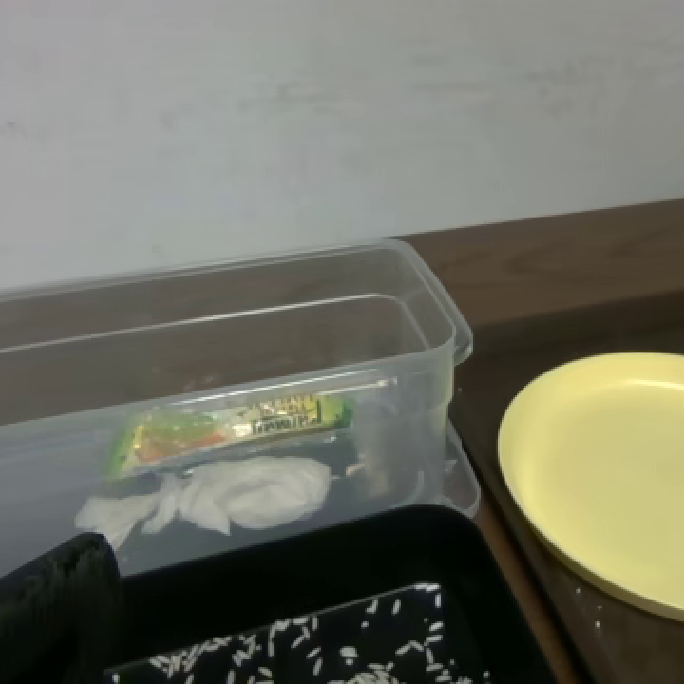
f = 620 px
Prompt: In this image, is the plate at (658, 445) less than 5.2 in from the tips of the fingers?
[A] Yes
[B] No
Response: B

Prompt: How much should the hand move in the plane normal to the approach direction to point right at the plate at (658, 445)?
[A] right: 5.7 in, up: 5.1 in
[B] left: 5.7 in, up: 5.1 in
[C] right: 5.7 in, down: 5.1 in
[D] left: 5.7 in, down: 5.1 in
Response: C

